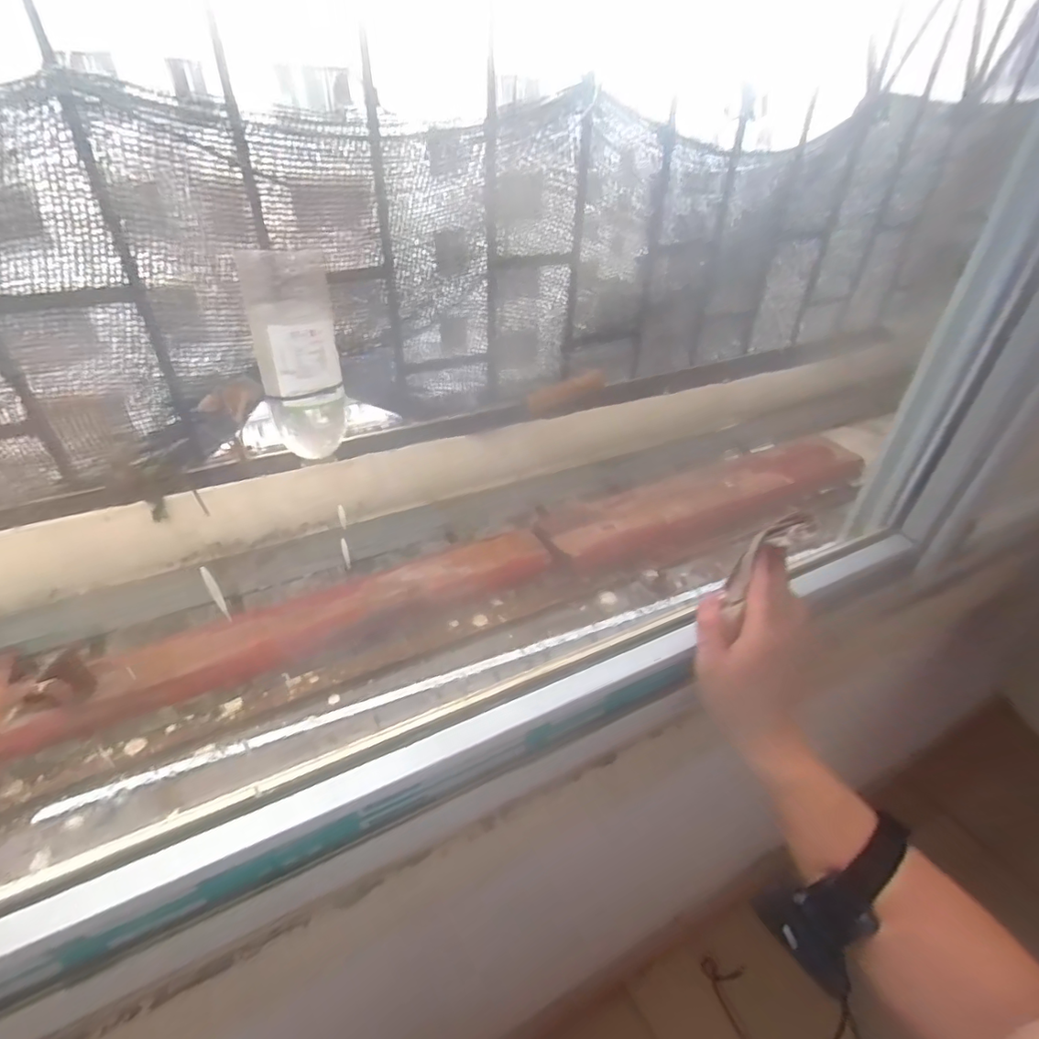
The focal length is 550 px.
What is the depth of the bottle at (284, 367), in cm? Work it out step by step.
Edges: (276, 250), (317, 462)
Real size ≈ 22.7 cm
Size in pixels = √((317 − 276)² + (462 − 250)²) = 216 px
Depth = focal length × real size ÷ size in pixels = 550 × 22.7 ÷ 216 = 57.8 cm
